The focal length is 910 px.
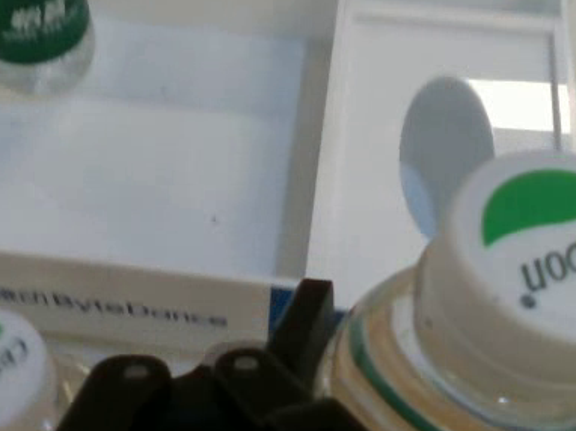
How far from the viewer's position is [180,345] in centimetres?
41.7

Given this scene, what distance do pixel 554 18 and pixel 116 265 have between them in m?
0.229

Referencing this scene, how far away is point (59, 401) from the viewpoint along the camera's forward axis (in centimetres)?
22.9

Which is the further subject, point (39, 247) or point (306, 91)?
point (306, 91)

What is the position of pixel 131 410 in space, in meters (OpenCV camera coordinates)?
(-0.021, 0.026, 0.124)

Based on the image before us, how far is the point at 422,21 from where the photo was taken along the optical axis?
1.381 feet

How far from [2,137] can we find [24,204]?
43 millimetres

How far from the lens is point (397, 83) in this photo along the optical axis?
1.333 ft

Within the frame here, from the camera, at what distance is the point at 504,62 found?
0.413 metres

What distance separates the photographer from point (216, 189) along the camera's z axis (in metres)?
0.461

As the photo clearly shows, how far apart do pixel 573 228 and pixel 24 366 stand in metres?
0.136

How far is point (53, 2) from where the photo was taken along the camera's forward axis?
0.424 meters

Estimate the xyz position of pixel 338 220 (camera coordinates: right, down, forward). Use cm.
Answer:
(2.0, 0.2, 37.1)

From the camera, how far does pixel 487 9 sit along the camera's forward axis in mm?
471

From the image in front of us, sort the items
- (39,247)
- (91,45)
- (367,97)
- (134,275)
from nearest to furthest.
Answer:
(134,275)
(367,97)
(39,247)
(91,45)

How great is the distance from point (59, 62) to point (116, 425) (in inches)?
14.47

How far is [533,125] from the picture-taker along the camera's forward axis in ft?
1.299

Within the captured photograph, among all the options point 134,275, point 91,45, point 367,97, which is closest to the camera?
point 134,275

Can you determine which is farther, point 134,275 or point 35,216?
point 35,216

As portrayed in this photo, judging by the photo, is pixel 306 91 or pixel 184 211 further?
pixel 306 91

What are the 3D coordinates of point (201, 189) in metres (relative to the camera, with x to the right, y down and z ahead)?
(-0.044, -0.013, 0.461)

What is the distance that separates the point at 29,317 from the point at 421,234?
0.579ft

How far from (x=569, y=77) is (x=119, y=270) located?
0.214 meters
